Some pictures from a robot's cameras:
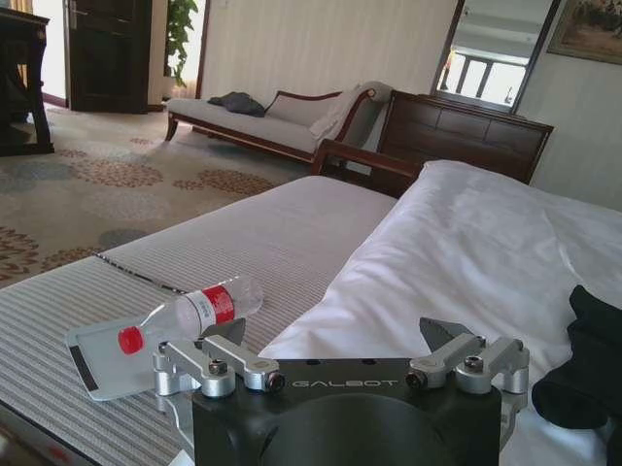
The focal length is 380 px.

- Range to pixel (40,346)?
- 0.48 meters
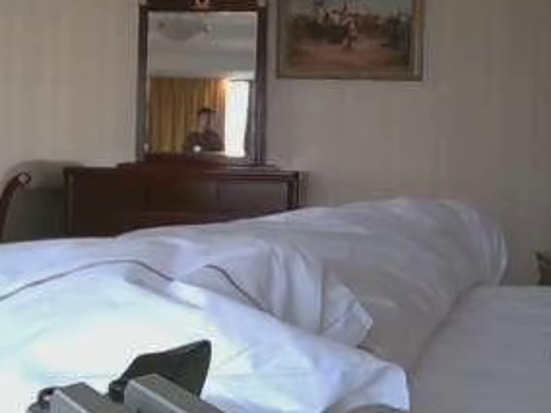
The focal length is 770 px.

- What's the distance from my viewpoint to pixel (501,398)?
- 1.15 meters
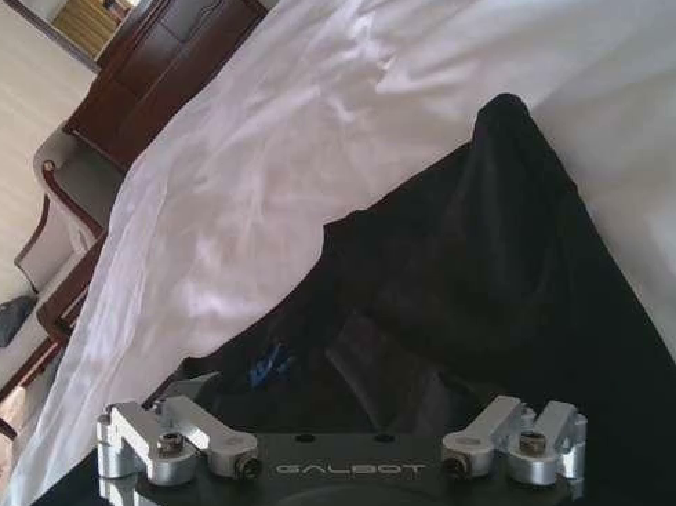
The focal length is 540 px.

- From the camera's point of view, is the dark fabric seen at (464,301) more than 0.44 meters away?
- no
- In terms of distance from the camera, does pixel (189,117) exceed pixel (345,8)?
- yes
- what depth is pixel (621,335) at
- 0.21 meters
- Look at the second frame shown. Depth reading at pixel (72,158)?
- 4.30 meters
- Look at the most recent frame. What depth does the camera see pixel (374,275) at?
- 0.34 meters
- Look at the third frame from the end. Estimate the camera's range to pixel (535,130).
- 2.65 meters
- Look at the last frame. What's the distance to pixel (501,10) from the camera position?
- 0.40 meters
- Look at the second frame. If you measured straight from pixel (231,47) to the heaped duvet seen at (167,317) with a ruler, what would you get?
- 3.58 meters
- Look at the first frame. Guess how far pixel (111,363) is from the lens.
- 0.47 meters
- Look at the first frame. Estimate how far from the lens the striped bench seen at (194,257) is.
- 0.78 meters
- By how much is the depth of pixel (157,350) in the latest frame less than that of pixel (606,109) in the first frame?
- 2.32 meters
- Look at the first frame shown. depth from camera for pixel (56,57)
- 3.64 meters
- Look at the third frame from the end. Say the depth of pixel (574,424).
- 0.29 meters
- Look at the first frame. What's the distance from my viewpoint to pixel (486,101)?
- 3.08 meters
